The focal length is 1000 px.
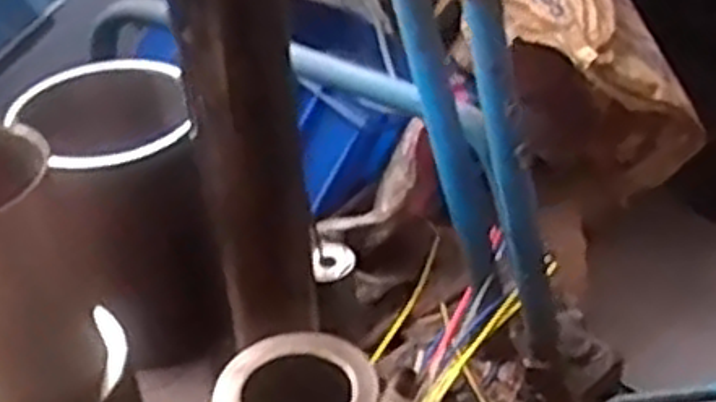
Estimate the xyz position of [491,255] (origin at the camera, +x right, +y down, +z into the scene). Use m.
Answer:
(0.108, 0.044, 0.798)

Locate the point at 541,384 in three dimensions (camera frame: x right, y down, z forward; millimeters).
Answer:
(153, 154, 818)

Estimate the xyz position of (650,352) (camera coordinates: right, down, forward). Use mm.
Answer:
(409, 212, 1364)

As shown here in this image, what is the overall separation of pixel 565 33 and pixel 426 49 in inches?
18.56

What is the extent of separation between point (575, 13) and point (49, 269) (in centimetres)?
80.5

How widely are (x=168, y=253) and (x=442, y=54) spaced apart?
24.4 centimetres

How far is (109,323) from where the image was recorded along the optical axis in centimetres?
56.0

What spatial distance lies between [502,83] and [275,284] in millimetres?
204

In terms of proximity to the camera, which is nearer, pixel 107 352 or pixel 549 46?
pixel 107 352

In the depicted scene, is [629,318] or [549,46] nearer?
[549,46]

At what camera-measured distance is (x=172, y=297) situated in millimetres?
737

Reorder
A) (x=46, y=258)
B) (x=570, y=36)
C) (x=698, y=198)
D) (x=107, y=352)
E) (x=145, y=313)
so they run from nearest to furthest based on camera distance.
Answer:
(x=46, y=258) < (x=107, y=352) < (x=145, y=313) < (x=570, y=36) < (x=698, y=198)

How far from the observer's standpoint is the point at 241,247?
0.642 m

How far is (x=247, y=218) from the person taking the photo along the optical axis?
0.631 m

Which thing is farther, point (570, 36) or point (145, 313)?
point (570, 36)

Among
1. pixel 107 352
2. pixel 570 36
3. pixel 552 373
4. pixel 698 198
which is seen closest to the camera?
pixel 107 352

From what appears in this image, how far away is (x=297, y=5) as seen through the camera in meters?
1.261

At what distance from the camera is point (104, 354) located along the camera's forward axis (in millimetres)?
551

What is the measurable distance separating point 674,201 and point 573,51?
0.478 meters

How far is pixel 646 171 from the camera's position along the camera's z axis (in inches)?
49.59

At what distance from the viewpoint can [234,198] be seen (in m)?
0.619

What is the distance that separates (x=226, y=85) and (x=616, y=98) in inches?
27.10

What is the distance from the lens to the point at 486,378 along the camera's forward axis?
32.59 inches
